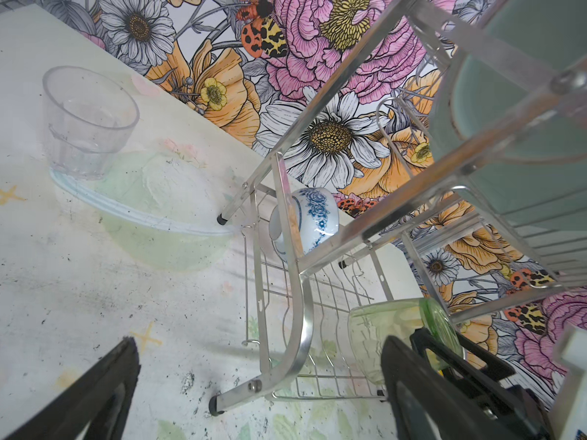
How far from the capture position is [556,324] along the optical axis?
684 mm

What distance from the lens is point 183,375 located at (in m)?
0.24

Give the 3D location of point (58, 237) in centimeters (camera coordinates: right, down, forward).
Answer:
(-23.3, 1.7, 21.7)

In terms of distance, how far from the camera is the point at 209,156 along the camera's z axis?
45.4cm

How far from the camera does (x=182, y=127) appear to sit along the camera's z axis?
44.0 centimetres

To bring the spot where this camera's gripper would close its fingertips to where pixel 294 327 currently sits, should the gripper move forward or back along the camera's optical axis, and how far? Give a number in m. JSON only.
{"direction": "forward", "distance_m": 0.097}

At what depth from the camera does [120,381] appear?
0.255 feet

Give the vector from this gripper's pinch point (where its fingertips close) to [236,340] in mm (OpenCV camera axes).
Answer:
(-59, 90, 208)

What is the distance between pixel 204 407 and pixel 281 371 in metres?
0.12

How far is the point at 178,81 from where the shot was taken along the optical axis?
0.48 metres

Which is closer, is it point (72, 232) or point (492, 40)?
point (492, 40)

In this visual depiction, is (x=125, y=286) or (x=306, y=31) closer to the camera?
(x=125, y=286)

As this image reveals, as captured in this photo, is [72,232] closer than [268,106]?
Yes

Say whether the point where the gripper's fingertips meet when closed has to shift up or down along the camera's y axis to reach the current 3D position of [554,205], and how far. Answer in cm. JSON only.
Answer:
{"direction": "up", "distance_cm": 5.7}

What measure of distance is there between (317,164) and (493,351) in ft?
2.15

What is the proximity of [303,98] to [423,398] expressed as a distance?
21.83 inches

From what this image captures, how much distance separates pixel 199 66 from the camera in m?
0.47

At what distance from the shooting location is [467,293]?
832 millimetres

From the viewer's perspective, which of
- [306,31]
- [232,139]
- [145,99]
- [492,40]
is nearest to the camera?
[492,40]

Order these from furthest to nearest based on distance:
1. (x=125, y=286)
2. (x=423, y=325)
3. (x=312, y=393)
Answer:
(x=312, y=393), (x=423, y=325), (x=125, y=286)

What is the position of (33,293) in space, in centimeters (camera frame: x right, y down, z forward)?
(-22.2, 5.9, 18.5)

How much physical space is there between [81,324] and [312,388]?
0.950ft

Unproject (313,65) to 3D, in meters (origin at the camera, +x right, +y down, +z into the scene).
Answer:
(0.037, -0.294, 0.501)

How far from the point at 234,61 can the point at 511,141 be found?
1.588 feet

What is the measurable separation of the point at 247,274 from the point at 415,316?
217 mm

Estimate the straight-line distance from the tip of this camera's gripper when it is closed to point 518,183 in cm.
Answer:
19.2

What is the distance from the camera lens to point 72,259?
8.59 inches
